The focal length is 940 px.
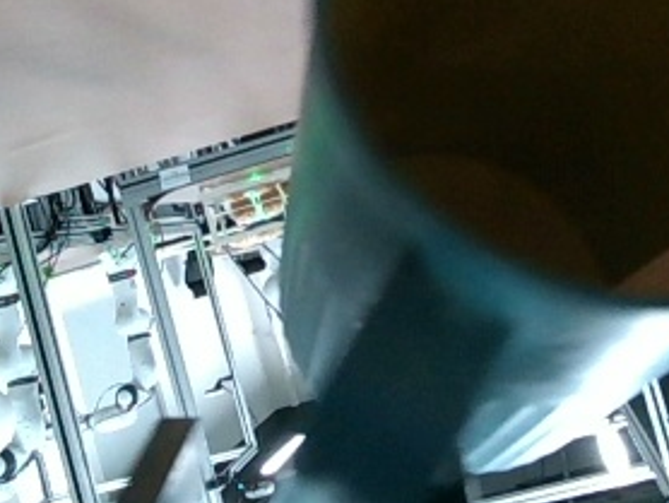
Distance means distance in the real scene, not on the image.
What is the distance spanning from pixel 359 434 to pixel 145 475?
0.04m

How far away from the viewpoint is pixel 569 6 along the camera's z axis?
6.09 inches

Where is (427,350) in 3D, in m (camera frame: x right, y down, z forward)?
(0.011, 0.012, 0.114)

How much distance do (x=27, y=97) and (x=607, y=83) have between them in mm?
944

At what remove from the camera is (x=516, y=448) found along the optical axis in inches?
5.25

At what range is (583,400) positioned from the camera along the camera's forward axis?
0.12 meters

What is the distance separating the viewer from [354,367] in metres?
0.12

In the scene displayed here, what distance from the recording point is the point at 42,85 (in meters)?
0.99

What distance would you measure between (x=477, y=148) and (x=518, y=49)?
2.7cm

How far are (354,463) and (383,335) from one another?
0.98 inches

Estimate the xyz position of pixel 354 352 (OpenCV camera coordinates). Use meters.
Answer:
(0.003, 0.013, 0.122)

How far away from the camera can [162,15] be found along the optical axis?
84.2 cm

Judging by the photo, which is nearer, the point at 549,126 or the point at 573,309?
the point at 573,309

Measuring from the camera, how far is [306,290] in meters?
0.13

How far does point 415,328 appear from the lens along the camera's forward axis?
113mm

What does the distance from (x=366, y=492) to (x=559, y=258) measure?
0.07 metres

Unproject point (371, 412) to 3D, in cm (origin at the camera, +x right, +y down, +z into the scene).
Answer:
(0.5, 2.1, 12.6)

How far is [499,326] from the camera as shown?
10.5cm

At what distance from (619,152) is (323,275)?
0.08m
